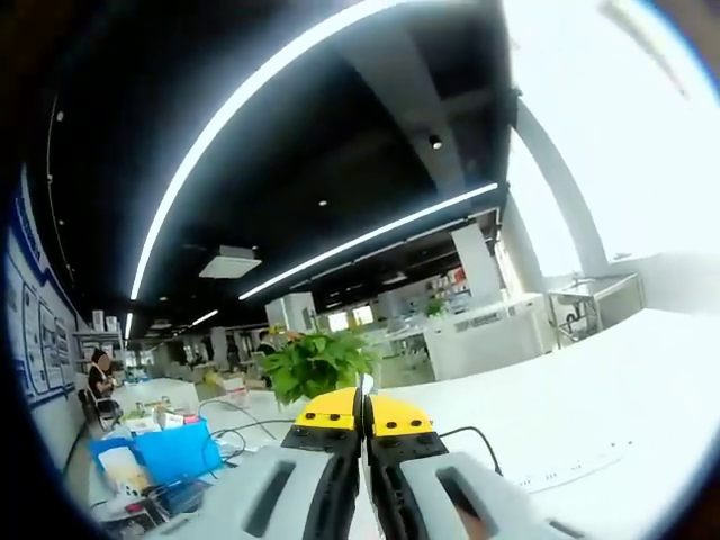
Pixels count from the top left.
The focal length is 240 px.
Prompt: If you measured from the camera, would the spot at [572, 236] or the spot at [467, 259] be closer? Reply in plain English.
Response: The spot at [572, 236] is in front.

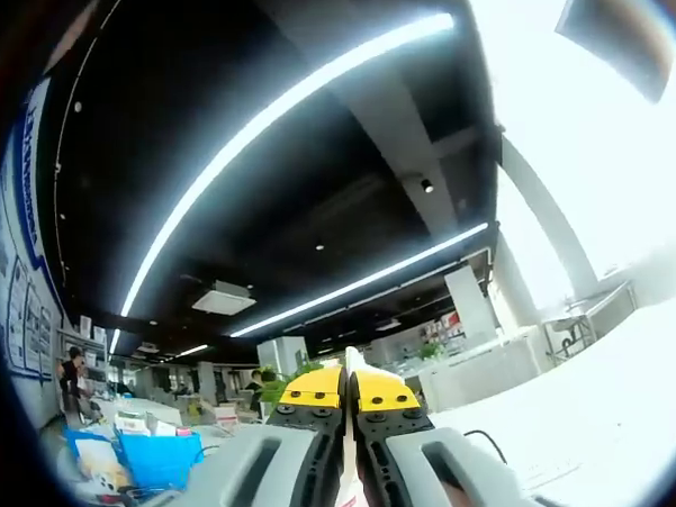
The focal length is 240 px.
Prompt: If you measured from the camera, would the spot at [258, 293] or the spot at [313, 255] be closer? Reply in plain English.
Response: The spot at [313, 255] is in front.

